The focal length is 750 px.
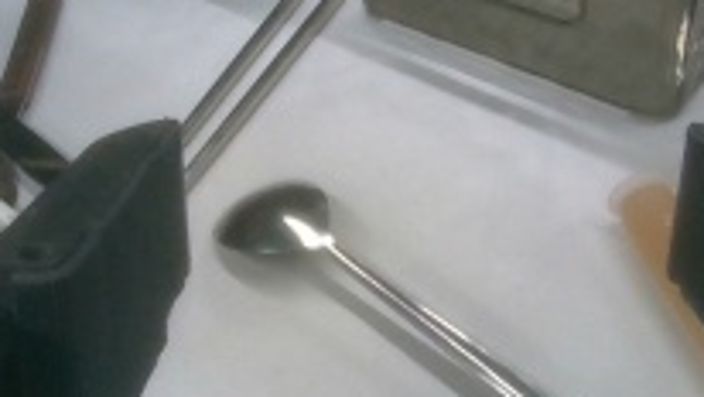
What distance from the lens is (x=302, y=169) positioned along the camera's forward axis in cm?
27.8

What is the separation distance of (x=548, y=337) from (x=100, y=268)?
0.167 meters

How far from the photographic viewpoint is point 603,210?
242mm

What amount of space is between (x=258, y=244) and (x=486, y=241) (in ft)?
0.243

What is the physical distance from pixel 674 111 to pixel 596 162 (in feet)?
0.116

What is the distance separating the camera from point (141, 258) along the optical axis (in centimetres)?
8.3

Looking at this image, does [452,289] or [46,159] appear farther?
[46,159]

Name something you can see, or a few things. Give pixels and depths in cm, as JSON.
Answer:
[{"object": "long steel spoon", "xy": [408, 306], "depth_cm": 22.9}]

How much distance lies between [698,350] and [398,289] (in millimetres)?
86

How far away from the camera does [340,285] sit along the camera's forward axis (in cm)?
24.0

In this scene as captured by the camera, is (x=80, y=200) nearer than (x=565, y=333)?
Yes

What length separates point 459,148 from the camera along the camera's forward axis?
0.271 m

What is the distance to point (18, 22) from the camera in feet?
1.280

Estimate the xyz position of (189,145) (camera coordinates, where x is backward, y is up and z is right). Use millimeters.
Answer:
(-300, 22, -65)

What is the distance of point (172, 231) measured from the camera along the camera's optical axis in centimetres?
9.4

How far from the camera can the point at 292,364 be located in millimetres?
223

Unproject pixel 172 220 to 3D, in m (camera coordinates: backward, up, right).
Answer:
(-0.093, -0.003, -0.022)

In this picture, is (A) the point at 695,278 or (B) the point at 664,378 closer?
(A) the point at 695,278
